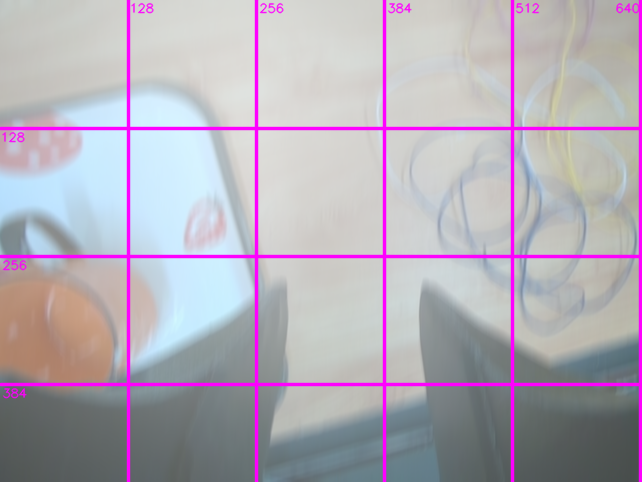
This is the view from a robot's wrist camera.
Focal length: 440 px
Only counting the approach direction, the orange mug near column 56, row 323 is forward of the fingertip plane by 8 cm.
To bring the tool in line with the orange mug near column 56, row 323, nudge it left.
